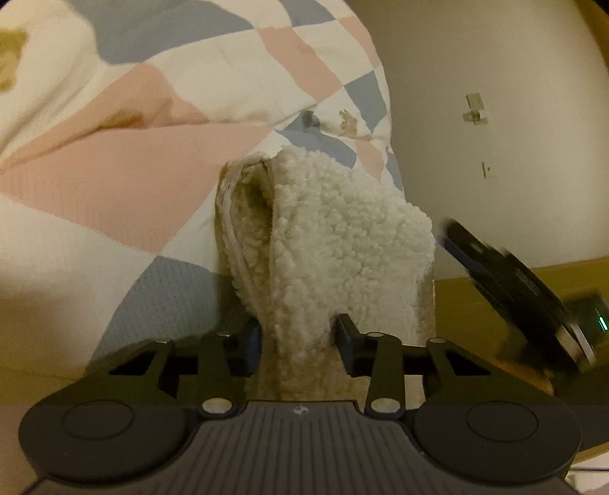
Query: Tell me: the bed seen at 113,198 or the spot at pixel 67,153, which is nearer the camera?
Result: Of the spot at pixel 67,153 and the bed seen at 113,198, the one nearer the lens is the spot at pixel 67,153.
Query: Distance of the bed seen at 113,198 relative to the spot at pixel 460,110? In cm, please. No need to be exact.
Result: As the crow flies, the spot at pixel 460,110 to the bed seen at 113,198 is 169 cm.
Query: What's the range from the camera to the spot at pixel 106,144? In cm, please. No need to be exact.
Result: Along the camera's viewing axis, the spot at pixel 106,144 is 10 cm out.
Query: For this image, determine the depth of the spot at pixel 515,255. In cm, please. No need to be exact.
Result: From the viewpoint of this photo, the spot at pixel 515,255 is 132 cm away.
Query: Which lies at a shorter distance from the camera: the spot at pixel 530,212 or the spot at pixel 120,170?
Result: Between the spot at pixel 530,212 and the spot at pixel 120,170, the one that comes first in depth is the spot at pixel 120,170.
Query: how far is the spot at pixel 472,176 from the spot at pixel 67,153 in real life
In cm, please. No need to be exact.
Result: The direct distance between the spot at pixel 67,153 and the spot at pixel 472,176 works out to 167 cm.
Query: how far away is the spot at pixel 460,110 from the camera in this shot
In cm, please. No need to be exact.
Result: The distance between the lens and the spot at pixel 460,110 is 125 cm.
